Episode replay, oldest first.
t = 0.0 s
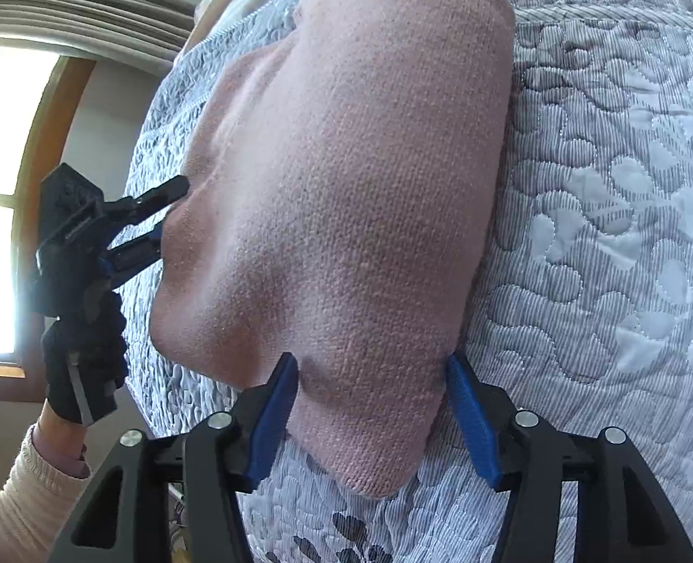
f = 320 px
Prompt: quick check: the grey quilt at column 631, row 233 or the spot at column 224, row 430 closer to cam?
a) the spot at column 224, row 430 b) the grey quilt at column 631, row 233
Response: a

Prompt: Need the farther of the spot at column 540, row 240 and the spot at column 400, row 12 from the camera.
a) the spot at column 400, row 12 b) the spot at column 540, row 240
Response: b

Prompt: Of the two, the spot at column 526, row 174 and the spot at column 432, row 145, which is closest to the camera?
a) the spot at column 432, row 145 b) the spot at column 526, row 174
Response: a

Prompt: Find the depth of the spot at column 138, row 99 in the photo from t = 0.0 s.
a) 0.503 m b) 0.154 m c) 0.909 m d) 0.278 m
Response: c

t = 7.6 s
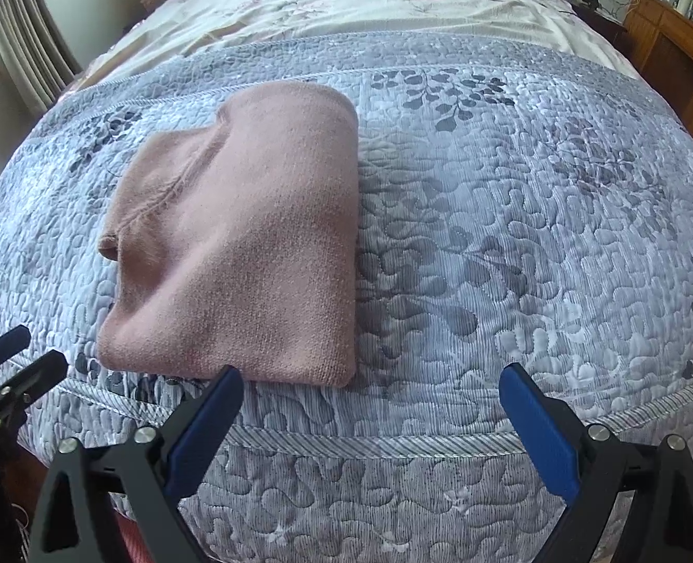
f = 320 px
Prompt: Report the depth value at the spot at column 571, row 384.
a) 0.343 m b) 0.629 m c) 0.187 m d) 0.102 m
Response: c

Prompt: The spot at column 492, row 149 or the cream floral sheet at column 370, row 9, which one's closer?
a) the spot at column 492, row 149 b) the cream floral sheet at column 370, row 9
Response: a

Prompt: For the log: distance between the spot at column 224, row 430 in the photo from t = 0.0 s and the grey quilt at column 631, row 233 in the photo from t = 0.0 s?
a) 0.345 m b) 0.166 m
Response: b

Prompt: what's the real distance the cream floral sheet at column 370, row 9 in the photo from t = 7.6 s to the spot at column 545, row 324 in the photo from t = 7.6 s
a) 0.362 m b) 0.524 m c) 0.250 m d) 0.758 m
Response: d

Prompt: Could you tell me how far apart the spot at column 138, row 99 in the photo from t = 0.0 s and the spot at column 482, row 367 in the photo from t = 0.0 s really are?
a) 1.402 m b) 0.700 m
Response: a

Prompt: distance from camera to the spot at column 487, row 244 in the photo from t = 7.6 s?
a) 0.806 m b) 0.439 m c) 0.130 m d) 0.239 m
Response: d

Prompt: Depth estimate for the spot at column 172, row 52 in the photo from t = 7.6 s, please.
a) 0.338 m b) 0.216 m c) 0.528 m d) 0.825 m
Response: c

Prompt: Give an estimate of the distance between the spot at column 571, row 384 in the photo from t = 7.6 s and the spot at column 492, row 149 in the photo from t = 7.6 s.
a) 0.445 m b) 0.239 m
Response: b

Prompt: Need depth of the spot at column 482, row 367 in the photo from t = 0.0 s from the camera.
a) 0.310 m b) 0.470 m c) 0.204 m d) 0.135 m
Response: d

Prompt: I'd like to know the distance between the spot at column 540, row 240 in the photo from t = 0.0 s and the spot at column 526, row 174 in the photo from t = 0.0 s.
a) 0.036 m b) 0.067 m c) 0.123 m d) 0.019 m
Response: a

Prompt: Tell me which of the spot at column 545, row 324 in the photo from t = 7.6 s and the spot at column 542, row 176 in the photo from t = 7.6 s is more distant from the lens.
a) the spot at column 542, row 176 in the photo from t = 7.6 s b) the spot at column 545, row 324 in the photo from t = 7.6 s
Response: a

